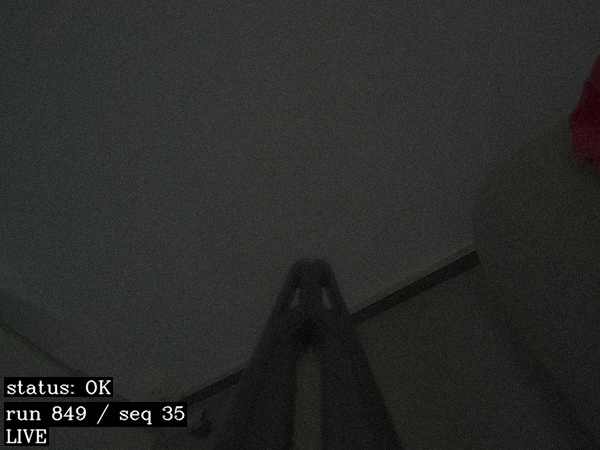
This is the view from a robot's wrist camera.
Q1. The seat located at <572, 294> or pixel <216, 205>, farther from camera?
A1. Pixel <216, 205>.

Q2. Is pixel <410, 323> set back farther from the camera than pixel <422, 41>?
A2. Yes.

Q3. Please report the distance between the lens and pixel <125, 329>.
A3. Around 89.1 cm.

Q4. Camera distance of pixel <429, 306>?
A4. Around 70.8 cm.

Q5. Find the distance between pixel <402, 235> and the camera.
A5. Around 68.6 cm.

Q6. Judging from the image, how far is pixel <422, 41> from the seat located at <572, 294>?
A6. Around 47.1 cm.

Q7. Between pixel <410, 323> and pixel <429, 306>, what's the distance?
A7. Around 6.0 cm.

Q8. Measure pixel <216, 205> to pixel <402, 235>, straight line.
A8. Around 42.3 cm.

